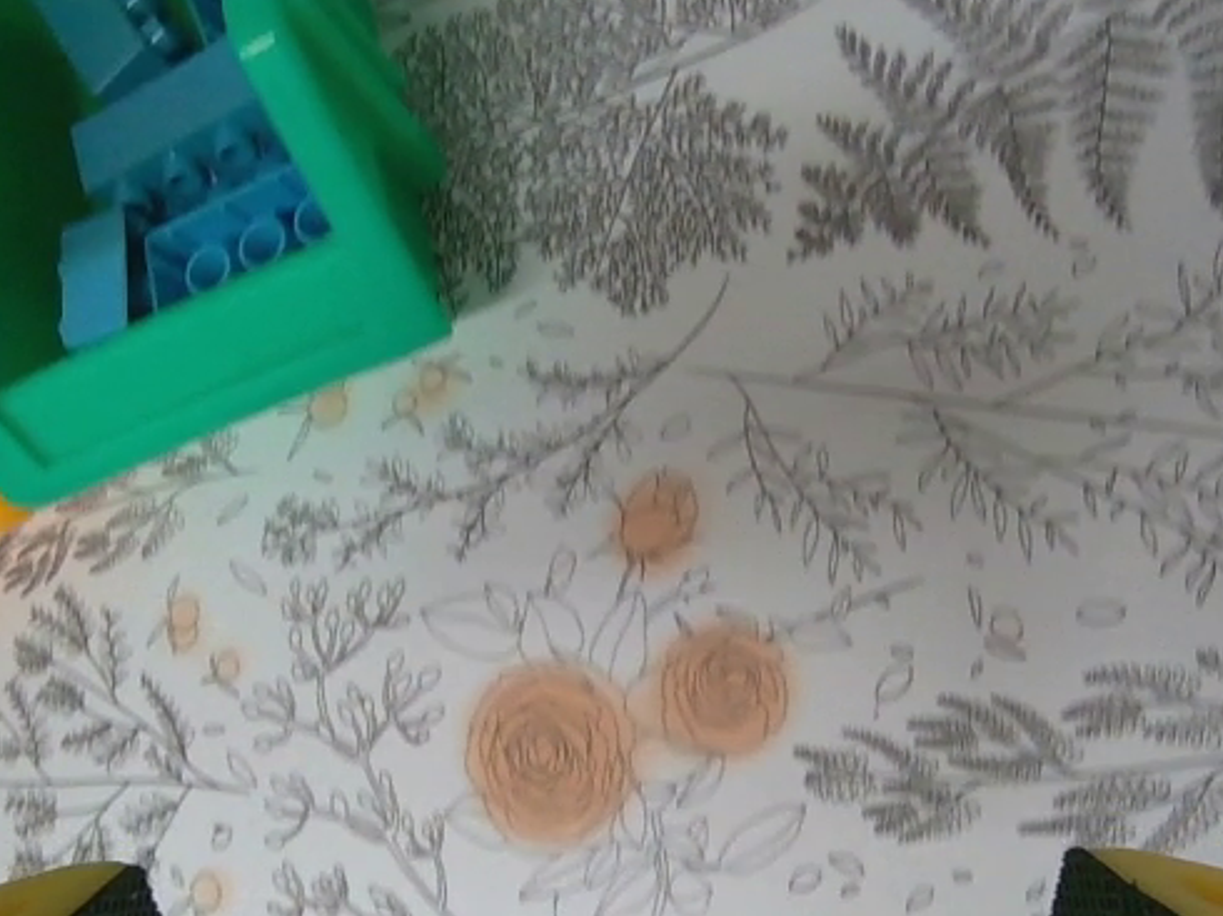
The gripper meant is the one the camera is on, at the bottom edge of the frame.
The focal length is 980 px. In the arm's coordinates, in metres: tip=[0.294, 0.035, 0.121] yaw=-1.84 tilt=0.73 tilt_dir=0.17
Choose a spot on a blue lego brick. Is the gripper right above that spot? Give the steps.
Blue lego brick: pixel (96, 275)
Going straight down, the gripper lands at: (793, 813)
Offset right in the image ≈ -0.152 m
Offset up in the image ≈ 0.126 m
Image right, in the arm's axes = (cos(yaw), sin(yaw)) = (cos(-1.84), sin(-1.84)) = (-0.266, -0.964)
Image up, in the arm's axes = (-sin(yaw), cos(yaw)) = (0.964, -0.266)
Move = offset right × image right + offset up × image up = -0.152 × (-0.266, -0.964) + 0.126 × (0.964, -0.266) = (0.162, 0.113) m
Target = tip + move = (0.294, 0.035) + (0.162, 0.113) = (0.456, 0.148) m
Length of the move = √(0.162² + 0.113²) = 0.198 m
Lined up (within 0.02 m)? 0.198 ≥ 0.02, so no
